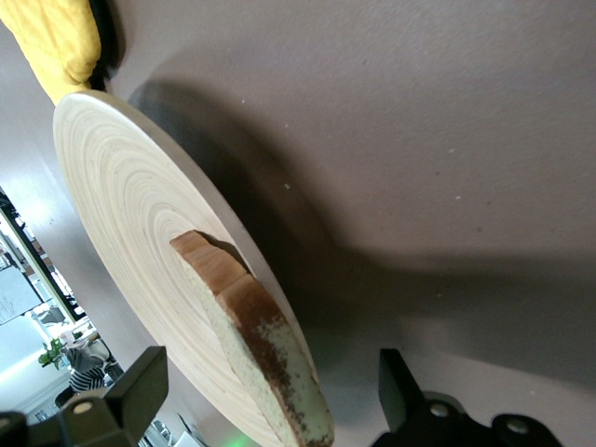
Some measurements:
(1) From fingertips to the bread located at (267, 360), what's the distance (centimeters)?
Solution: 2.9
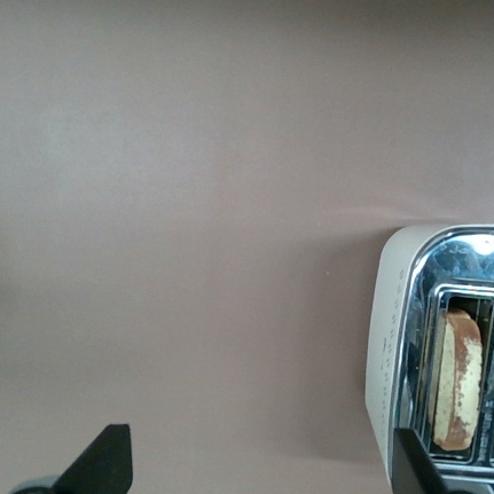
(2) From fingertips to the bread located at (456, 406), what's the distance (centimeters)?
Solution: 19.6
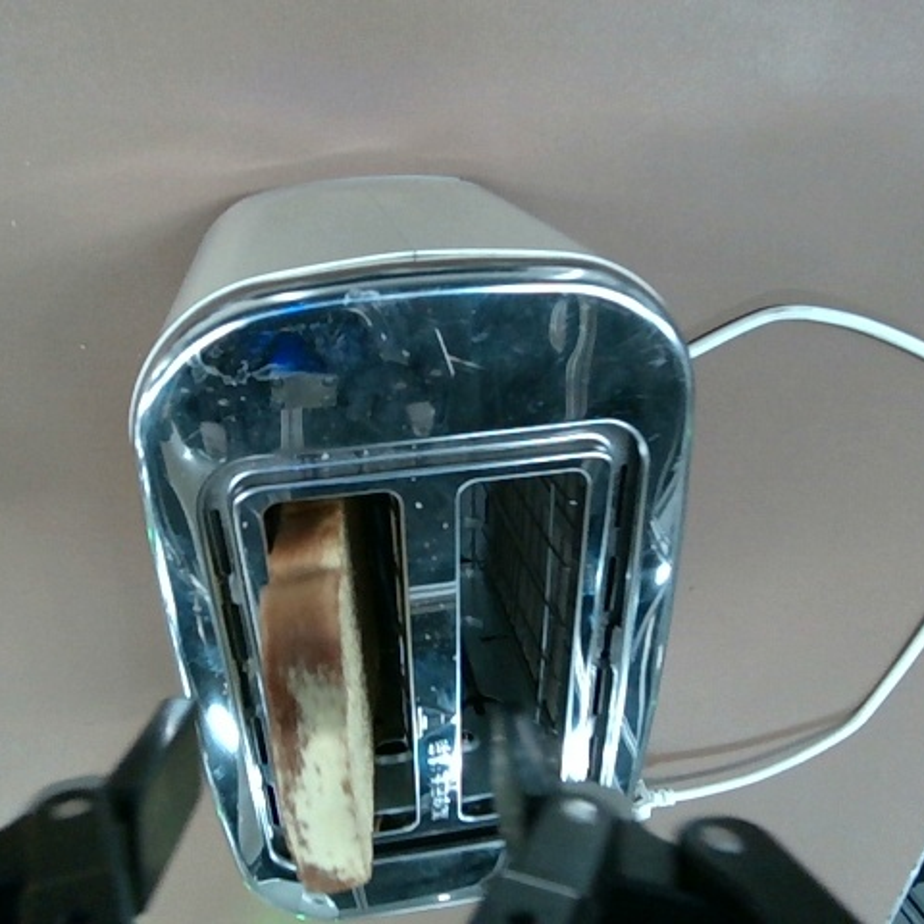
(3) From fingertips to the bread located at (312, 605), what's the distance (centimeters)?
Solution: 3.4
